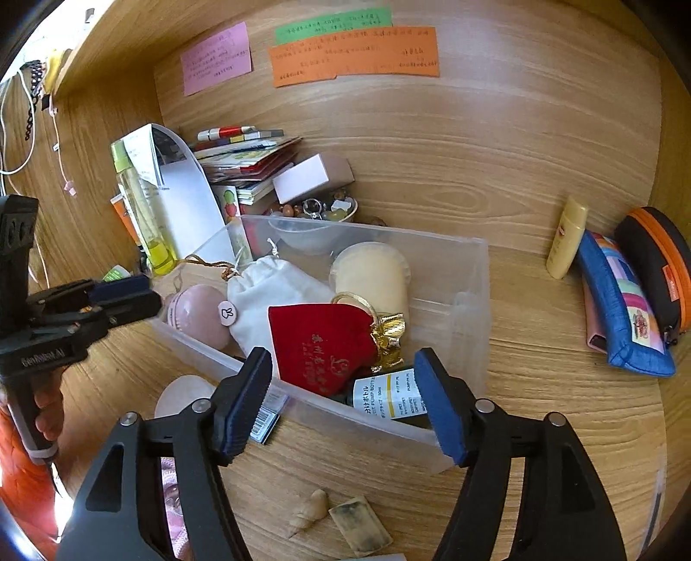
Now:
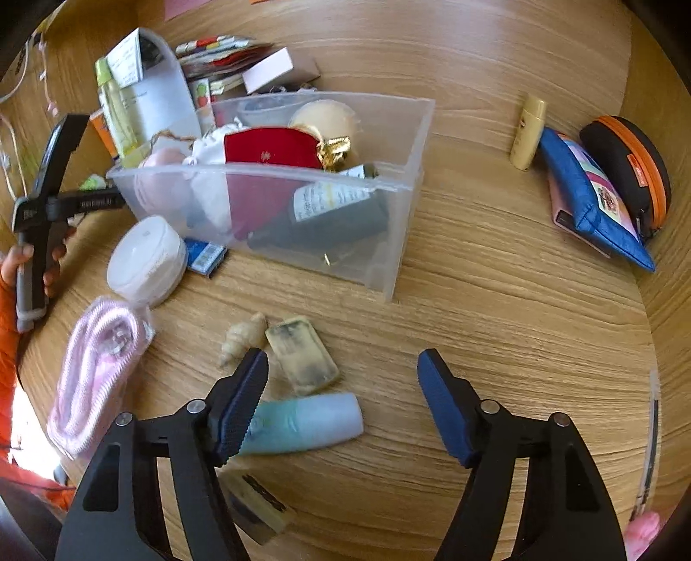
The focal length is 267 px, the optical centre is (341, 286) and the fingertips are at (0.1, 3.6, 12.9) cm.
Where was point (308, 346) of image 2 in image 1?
[366, 523]
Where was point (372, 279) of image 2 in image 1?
[421, 457]
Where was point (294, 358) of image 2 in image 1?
[355, 533]
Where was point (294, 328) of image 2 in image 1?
[354, 508]
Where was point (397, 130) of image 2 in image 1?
[446, 272]
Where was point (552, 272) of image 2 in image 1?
[581, 408]
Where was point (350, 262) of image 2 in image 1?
[402, 443]
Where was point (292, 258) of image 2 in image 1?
[346, 436]
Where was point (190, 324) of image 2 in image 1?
[250, 487]
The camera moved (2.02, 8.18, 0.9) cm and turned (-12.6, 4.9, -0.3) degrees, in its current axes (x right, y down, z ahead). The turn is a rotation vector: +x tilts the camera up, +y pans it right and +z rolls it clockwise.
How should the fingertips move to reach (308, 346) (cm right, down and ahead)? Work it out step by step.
Match in image 1: (366, 523)
Lens distortion: too large to triangulate
Estimated depth ≈ 13.0 cm
Right of the camera = (x - centre x) × depth / focal length = (308 - 341) × 13.0 / 267 = -1.6 cm
Down from the camera = (y - centre y) × depth / focal length = (346 - 286) × 13.0 / 267 = 2.9 cm
From the fingertips = (right, down, depth) - fingertips = (-1.6, 2.9, 13.0) - (0.1, 3.6, 12.9) = (-1.7, -0.7, 0.1) cm
If I closed now, would that point be between the fingertips? yes
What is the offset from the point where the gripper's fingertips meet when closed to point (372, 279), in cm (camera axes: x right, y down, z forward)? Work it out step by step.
Match in image 1: (421, 457)
Lens distortion: too large to triangulate
Estimated depth ≈ 15.1 cm
Right of the camera = (x - centre x) × depth / focal length = (372 - 341) × 15.1 / 267 = 1.8 cm
Down from the camera = (y - centre y) × depth / focal length = (279 - 286) × 15.1 / 267 = -0.4 cm
From the fingertips = (right, down, depth) - fingertips = (1.8, -0.4, 15.1) - (0.1, 3.6, 12.9) = (1.7, -4.0, 2.2) cm
If I closed now, would that point be between the fingertips? no
